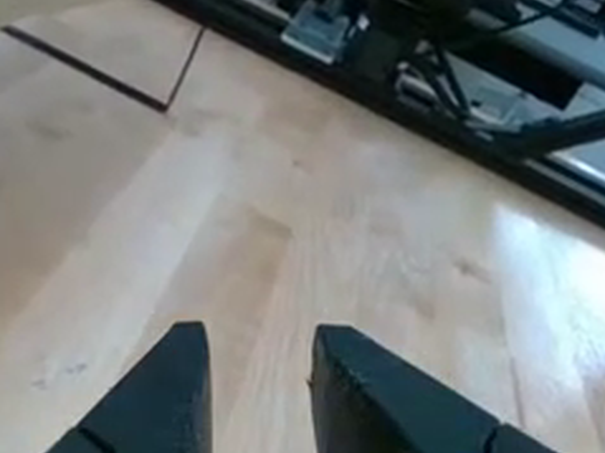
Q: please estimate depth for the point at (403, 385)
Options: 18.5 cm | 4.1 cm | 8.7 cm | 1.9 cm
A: 8.7 cm
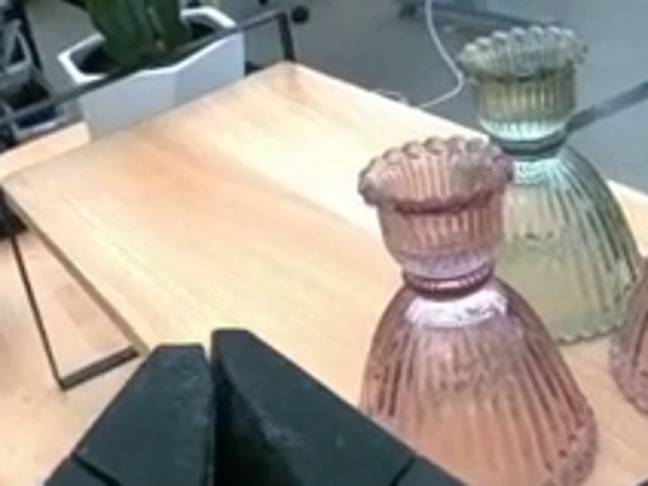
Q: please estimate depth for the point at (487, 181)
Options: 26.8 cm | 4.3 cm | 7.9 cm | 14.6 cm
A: 26.8 cm
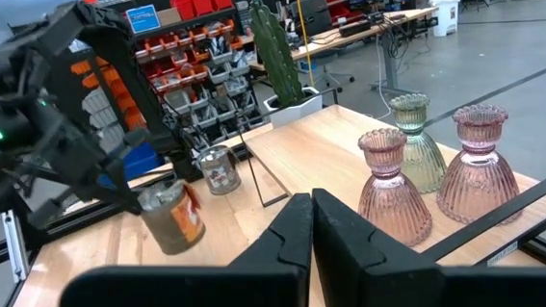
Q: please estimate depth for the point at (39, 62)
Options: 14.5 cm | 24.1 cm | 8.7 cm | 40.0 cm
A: 40.0 cm
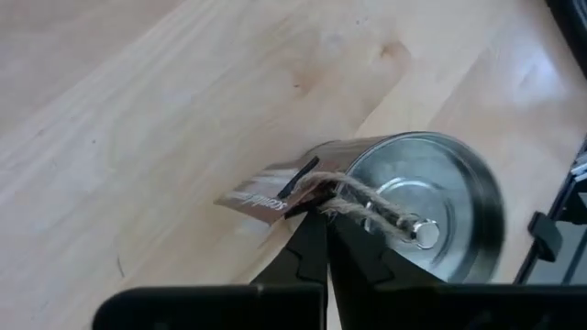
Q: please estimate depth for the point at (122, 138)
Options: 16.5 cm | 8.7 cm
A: 16.5 cm
